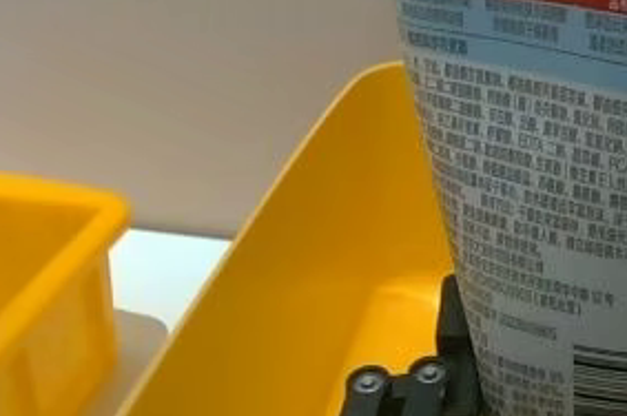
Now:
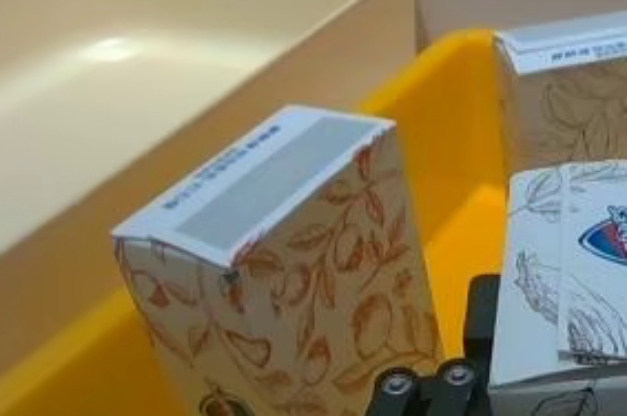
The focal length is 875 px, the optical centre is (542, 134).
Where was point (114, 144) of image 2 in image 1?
out of view
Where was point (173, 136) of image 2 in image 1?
out of view
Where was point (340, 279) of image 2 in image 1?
out of view
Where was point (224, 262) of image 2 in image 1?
out of view
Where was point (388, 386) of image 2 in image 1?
on the gripper
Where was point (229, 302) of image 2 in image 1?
out of view
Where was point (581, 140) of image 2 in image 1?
out of view
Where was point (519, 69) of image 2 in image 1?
out of view
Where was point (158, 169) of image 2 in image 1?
out of view
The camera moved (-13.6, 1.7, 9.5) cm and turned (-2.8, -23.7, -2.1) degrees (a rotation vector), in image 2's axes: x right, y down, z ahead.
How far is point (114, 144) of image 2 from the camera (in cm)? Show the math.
Same point in image 1: out of view, so can't triangulate
Estimated depth: about 42.2 cm
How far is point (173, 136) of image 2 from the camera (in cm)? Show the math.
Same point in image 1: out of view, so can't triangulate
Estimated depth: about 26.6 cm
